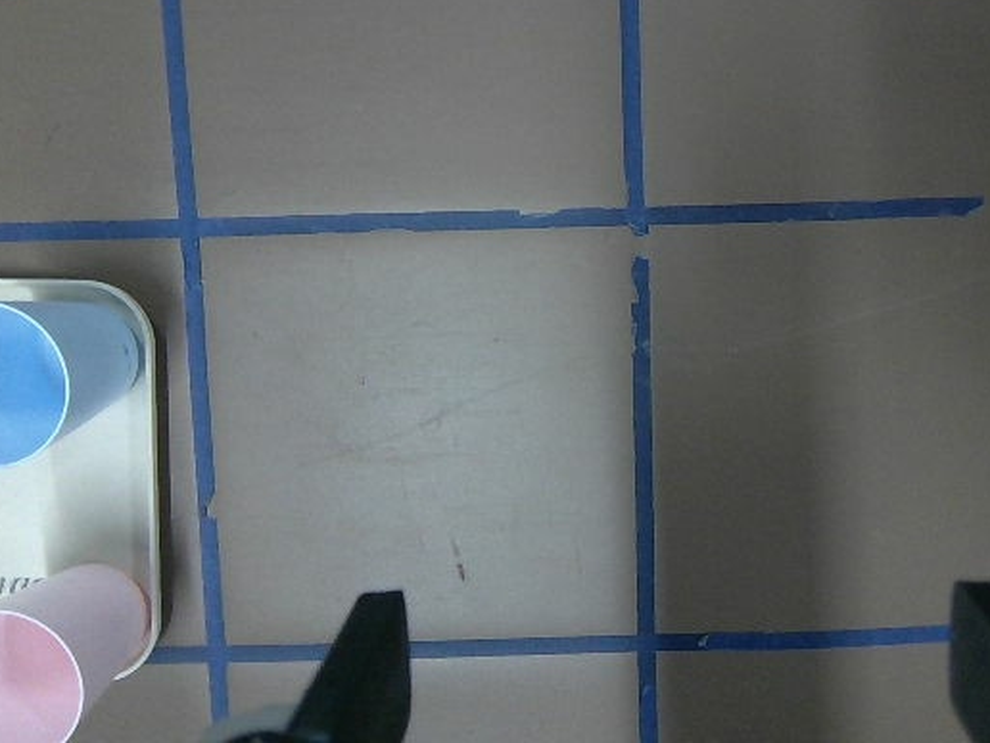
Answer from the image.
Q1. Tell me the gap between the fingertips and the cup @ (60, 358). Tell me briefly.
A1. approx 35.0 cm

